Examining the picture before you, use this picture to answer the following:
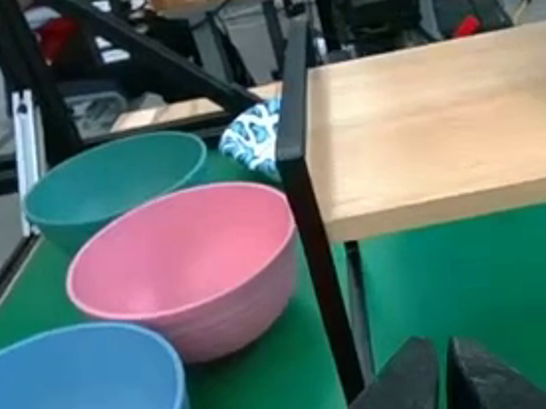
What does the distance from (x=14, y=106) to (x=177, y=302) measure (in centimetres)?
35.9

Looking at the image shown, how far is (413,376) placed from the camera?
0.279 ft

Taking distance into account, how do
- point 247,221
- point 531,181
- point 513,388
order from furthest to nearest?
point 247,221 > point 531,181 > point 513,388

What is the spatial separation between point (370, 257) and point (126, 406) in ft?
0.664

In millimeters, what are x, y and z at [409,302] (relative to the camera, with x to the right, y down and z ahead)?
(93, 66, 427)

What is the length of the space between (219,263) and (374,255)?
0.115 metres

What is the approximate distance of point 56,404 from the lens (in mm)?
399

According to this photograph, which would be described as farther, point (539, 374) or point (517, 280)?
point (517, 280)

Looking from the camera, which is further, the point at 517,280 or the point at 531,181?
the point at 517,280

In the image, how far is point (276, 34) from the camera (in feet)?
9.792

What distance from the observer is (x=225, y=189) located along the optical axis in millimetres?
493

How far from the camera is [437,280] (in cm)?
43.8

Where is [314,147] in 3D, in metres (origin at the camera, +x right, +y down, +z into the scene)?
(0.022, -0.027, 0.322)

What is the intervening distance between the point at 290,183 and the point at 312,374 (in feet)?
0.608

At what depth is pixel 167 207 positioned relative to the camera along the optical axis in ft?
1.636

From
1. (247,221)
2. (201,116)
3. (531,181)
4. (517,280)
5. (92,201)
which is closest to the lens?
(531,181)

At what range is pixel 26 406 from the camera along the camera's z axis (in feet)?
1.294

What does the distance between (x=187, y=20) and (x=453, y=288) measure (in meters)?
1.586

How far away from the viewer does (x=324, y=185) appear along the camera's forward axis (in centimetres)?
28.3

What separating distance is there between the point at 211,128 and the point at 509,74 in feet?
1.564

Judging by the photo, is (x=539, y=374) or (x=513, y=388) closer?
(x=513, y=388)

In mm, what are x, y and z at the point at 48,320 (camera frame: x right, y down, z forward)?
(-171, 92, 536)

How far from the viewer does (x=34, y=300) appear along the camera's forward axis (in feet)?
1.860
